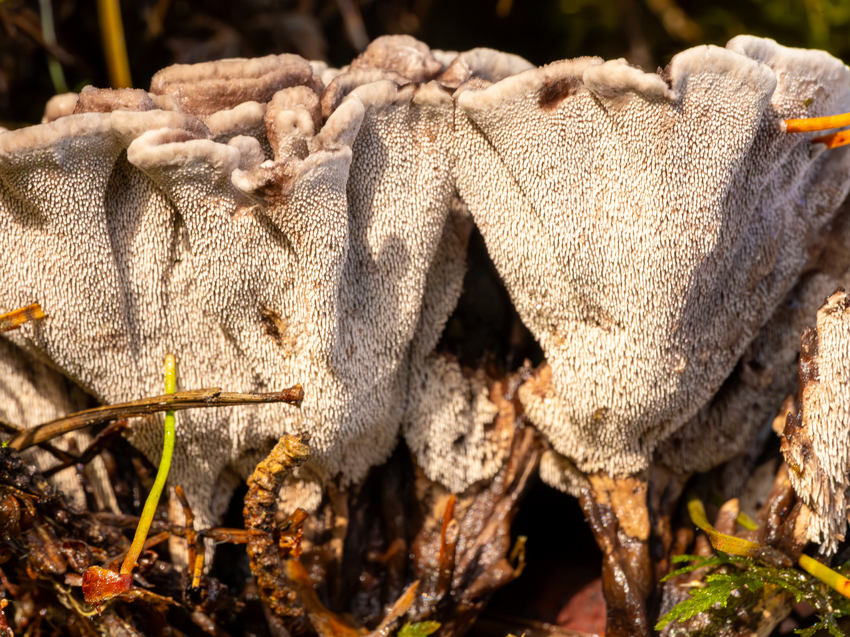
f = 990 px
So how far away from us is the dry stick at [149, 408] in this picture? Roughly 3.5 in.
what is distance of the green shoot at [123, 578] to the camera The camera is 3.3 in from the green shoot at [123, 578].
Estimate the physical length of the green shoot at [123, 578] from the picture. It's about 0.9 in long.
